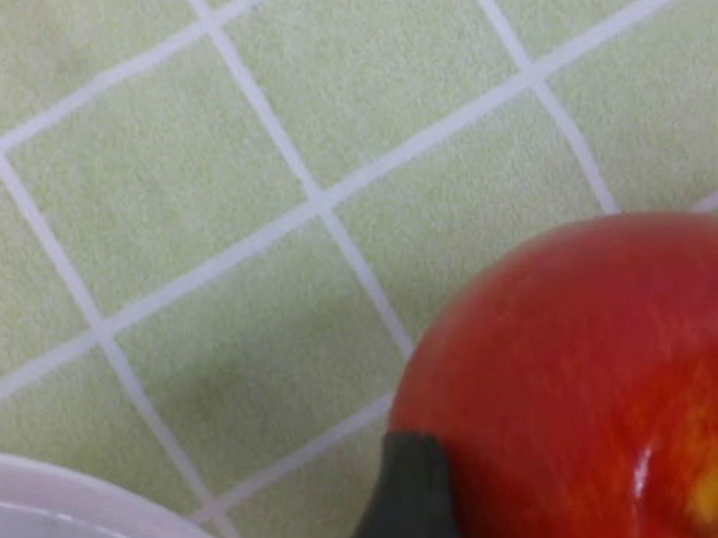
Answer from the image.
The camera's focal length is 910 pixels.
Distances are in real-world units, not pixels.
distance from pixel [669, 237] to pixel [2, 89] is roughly 13 centimetres
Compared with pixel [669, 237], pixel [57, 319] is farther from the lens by 6 centimetres.
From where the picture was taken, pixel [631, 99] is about 18 centimetres away.
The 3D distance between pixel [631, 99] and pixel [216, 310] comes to 9 centimetres.
